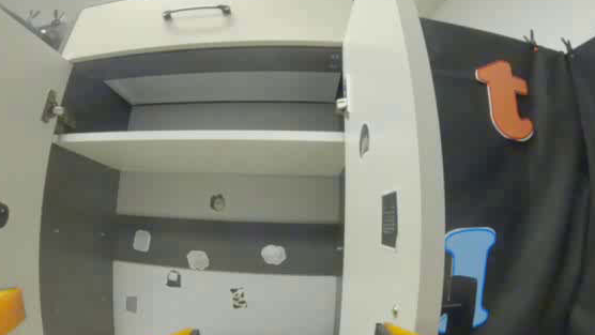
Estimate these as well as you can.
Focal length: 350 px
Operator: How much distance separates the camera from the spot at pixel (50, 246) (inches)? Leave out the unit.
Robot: 16.1
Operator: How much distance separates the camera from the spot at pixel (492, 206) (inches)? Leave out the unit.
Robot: 29.3
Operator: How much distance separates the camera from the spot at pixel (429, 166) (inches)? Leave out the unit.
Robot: 7.2
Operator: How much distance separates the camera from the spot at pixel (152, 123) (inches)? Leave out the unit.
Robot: 25.8
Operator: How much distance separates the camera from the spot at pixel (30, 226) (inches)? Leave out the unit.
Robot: 14.3
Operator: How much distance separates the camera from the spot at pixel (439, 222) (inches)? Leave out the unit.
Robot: 6.9
